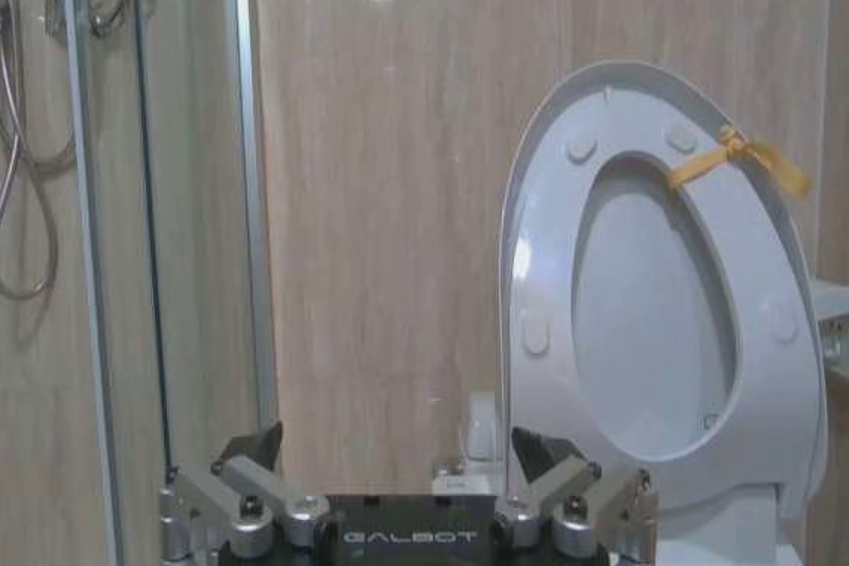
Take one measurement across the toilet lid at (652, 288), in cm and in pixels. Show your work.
True size: about 37.0 cm
Endpoints: (501, 288), (808, 288)
Size in the image = 808 - 501 = 307 px
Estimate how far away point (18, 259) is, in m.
0.982
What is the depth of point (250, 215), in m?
0.925
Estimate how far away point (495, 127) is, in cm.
94.0
